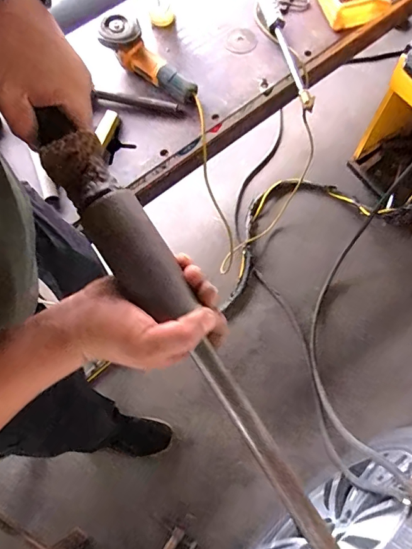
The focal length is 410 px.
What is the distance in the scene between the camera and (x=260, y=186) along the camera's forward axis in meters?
1.610

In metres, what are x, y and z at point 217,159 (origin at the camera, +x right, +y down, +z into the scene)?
(0.050, -0.475, 1.704)

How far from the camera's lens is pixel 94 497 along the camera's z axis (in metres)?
1.238

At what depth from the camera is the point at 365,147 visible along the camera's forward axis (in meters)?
1.536

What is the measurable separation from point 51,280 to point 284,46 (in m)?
0.918

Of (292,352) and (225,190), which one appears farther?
(225,190)

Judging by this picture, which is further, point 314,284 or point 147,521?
point 314,284

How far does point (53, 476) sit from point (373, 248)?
4.313 feet

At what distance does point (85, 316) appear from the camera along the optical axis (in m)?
0.345

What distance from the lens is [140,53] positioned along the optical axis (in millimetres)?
1066

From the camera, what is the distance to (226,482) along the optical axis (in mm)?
1223

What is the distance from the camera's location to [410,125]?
1.415 meters

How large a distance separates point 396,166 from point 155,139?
908mm

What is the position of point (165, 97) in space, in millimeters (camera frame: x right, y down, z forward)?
(-103, -456, 1056)

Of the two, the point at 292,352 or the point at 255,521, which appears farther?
the point at 292,352

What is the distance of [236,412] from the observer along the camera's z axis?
348mm

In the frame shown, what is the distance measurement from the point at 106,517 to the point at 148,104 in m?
1.169

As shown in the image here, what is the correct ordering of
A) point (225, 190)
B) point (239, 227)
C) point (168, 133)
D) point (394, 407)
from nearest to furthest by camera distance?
point (168, 133) < point (394, 407) < point (239, 227) < point (225, 190)

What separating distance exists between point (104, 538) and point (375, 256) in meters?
1.258

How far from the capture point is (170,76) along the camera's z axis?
40.83 inches

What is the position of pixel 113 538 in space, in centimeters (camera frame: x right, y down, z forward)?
(-26.3, 75.3, 117.1)

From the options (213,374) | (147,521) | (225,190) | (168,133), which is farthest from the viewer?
(225,190)

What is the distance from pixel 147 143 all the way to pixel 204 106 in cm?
17.5
